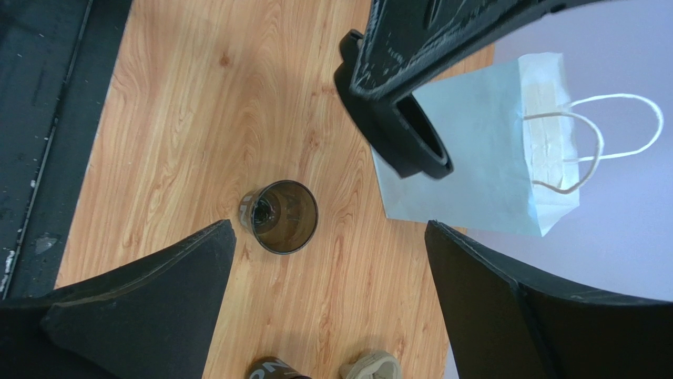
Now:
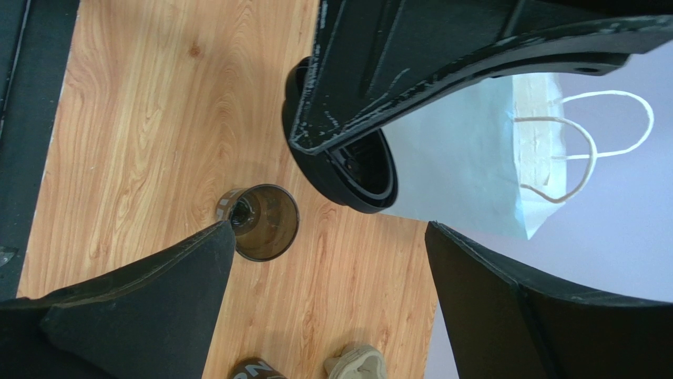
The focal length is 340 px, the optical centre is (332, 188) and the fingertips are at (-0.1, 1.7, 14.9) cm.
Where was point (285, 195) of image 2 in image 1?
[306, 192]
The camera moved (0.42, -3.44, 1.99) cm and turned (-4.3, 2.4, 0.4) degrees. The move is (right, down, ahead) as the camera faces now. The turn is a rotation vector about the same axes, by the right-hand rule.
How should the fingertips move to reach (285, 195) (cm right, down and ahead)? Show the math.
In image 1: (306, 192)
Lens distortion: small
Without the rotation = (306, 192) rotated by (4.3, -2.4, -0.4) degrees = (291, 167)
Disparity in y = 167 − 195 = -28 px
Pixels from centre = 167 − 188 = -21 px
Depth = (focal length × move down − pixels from centre × move ahead) ÷ disparity = (340 × (-3.44) − (-21) × 1.99) ÷ (-28) = (-1169.6 − (-41.79)) ÷ (-28) = -1127.81 ÷ (-28) = 40.3 cm
Right of the camera = (x − centre x) × depth ÷ focal length = (285 − 332) × 40.3 ÷ 340 = -5.6 cm
Down from the camera = (y − centre y) × depth ÷ focal length = (195 − 188) × 40.3 ÷ 340 = 0.8 cm
From the fingertips = (right, down, depth) − fingertips = (-5.6, 0.8, 40.3) − (-0.1, 1.7, 14.9) = (-5.5, -0.9, 25.4) cm
Between the fingers? no
